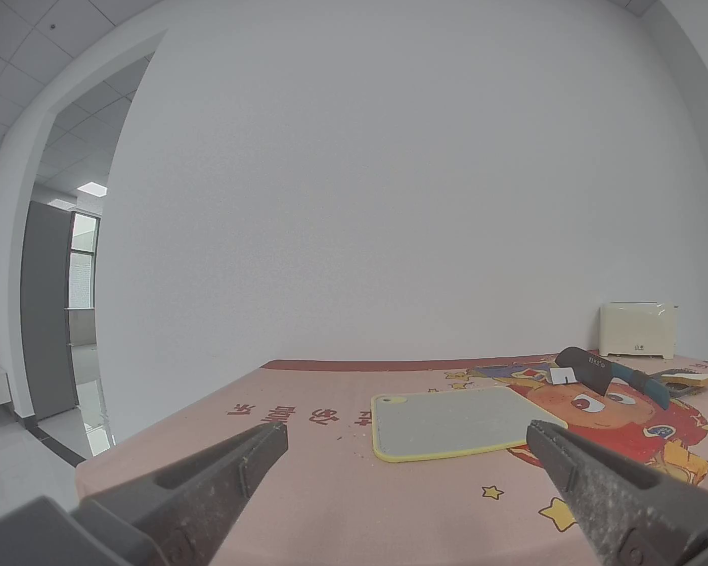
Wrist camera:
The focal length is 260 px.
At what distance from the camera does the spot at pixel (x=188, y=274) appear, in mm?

roughly 800 mm

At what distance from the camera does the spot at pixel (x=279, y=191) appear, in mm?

roughly 766 mm

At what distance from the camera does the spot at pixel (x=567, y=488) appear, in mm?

roughly 52 mm

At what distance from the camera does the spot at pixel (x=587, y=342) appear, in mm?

roughly 624 mm

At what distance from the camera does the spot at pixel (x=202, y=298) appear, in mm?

roughly 788 mm

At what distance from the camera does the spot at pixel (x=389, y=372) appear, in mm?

roughly 601 mm

